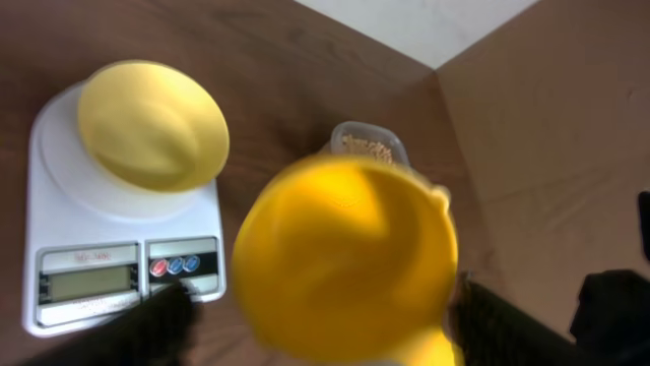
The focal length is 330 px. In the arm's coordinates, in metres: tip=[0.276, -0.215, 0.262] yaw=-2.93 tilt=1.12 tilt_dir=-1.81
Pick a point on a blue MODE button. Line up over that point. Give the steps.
Blue MODE button: pixel (193, 260)
Going straight down, the gripper lands at: (281, 307)
Error right in the picture ≈ 0.050 m (measured in the arm's xy plane; from this camera angle, the point appears left of the landing spot)
Error up in the picture ≈ 0.069 m
Picture right, in the arm's axes = (cos(yaw), sin(yaw)) = (cos(-2.93), sin(-2.93)) = (-0.978, -0.210)
Picture up, in the arm's axes = (-sin(yaw), cos(yaw)) = (0.210, -0.978)
Move = error right · picture right + error up · picture up = 0.050 · (-0.978, -0.210) + 0.069 · (0.210, -0.978) = (-0.034, -0.078) m
Goal = tip + move = (0.276, -0.215) + (-0.034, -0.078) = (0.242, -0.293) m
Distance to move = √((-0.034)² + (-0.078)²) = 0.085 m
Already lined up (within 0.02 m)? 0.085 ≥ 0.02, so no
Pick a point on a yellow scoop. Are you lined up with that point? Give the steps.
Yellow scoop: pixel (346, 255)
Going straight down, the gripper lands at: (281, 307)
Error right in the picture ≈ 0.020 m
Error up in the picture ≈ 0.019 m
Picture right, in the arm's axes = (cos(yaw), sin(yaw)) = (cos(-2.93), sin(-2.93)) = (-0.978, -0.210)
Picture up, in the arm's axes = (-sin(yaw), cos(yaw)) = (0.210, -0.978)
Move = error right · picture right + error up · picture up = 0.020 · (-0.978, -0.210) + 0.019 · (0.210, -0.978) = (-0.016, -0.023) m
Goal = tip + move = (0.276, -0.215) + (-0.016, -0.023) = (0.260, -0.238) m
Distance to move = √((-0.016)² + (-0.023)²) = 0.028 m
Lined up (within 0.02 m)? 0.028 ≥ 0.02, so no
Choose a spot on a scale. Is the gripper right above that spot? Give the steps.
Scale: pixel (123, 239)
Going straight down, the gripper lands at: (281, 307)
Error right in the picture ≈ -0.014 m
Error up in the picture ≈ 0.076 m
Picture right, in the arm's axes = (cos(yaw), sin(yaw)) = (cos(-2.93), sin(-2.93)) = (-0.978, -0.210)
Picture up, in the arm's axes = (-sin(yaw), cos(yaw)) = (0.210, -0.978)
Move = error right · picture right + error up · picture up = -0.014 · (-0.978, -0.210) + 0.076 · (0.210, -0.978) = (0.030, -0.071) m
Goal = tip + move = (0.276, -0.215) + (0.030, -0.071) = (0.306, -0.286) m
Distance to move = √(0.030² + (-0.071)²) = 0.077 m
Lined up (within 0.02 m)? 0.077 ≥ 0.02, so no
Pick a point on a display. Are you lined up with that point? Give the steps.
Display: pixel (73, 285)
Going straight down, the gripper lands at: (281, 307)
Error right in the picture ≈ -0.038 m
Error up in the picture ≈ 0.035 m
Picture right, in the arm's axes = (cos(yaw), sin(yaw)) = (cos(-2.93), sin(-2.93)) = (-0.978, -0.210)
Picture up, in the arm's axes = (-sin(yaw), cos(yaw)) = (0.210, -0.978)
Move = error right · picture right + error up · picture up = -0.038 · (-0.978, -0.210) + 0.035 · (0.210, -0.978) = (0.045, -0.026) m
Goal = tip + move = (0.276, -0.215) + (0.045, -0.026) = (0.321, -0.241) m
Distance to move = √(0.045² + (-0.026)²) = 0.052 m
Lined up (within 0.02 m)? 0.052 ≥ 0.02, so no
